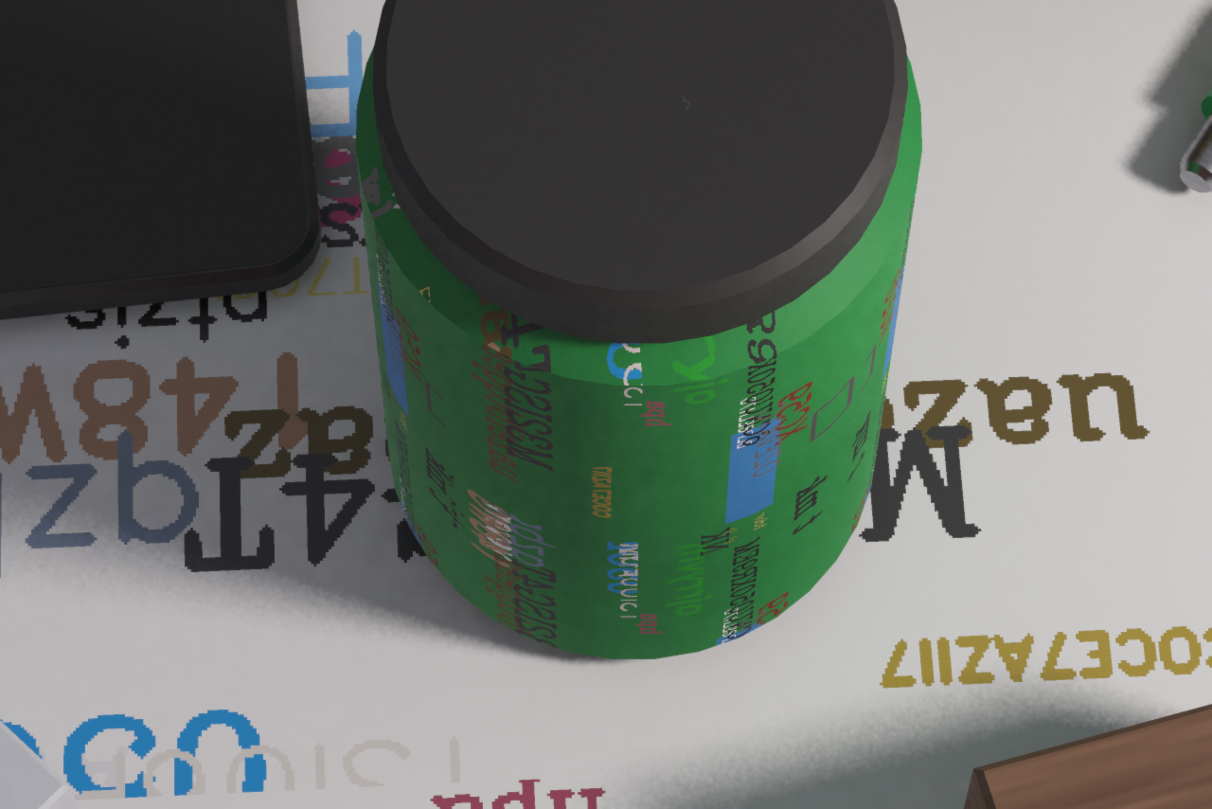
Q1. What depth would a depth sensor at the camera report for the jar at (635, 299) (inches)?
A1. around 23.2 inches

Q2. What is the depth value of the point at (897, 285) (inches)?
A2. around 25.1 inches

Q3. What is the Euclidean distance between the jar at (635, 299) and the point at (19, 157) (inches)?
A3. around 7.3 inches

